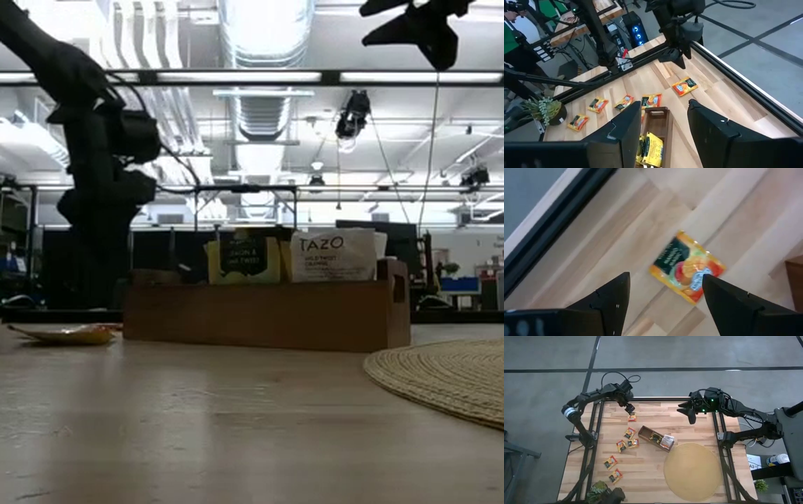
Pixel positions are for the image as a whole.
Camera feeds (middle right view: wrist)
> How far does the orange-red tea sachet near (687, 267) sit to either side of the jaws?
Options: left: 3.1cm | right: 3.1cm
right: 3.1cm
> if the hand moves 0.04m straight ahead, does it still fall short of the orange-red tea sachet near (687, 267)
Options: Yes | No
Yes
